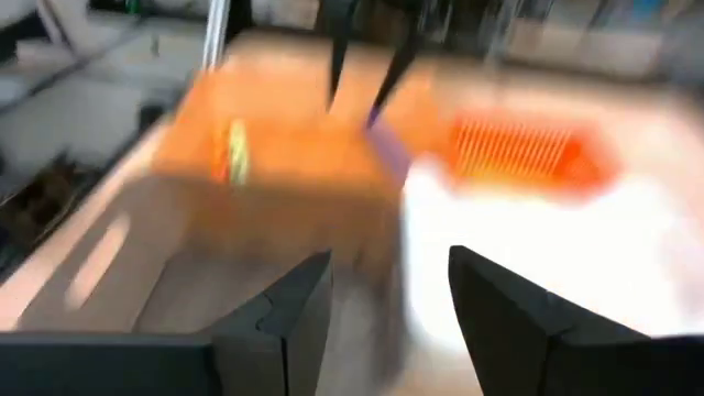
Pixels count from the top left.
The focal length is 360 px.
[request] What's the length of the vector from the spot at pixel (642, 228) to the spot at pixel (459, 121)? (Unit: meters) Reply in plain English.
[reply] Roughly 0.188m in a straight line.
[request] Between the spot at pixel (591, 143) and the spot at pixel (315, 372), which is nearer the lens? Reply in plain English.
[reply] The nearer one is the spot at pixel (315, 372).
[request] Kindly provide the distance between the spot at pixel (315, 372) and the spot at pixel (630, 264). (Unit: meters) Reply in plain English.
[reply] Around 0.298m, point to point.
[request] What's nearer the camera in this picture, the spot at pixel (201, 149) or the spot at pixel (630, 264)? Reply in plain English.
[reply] It's the spot at pixel (630, 264).
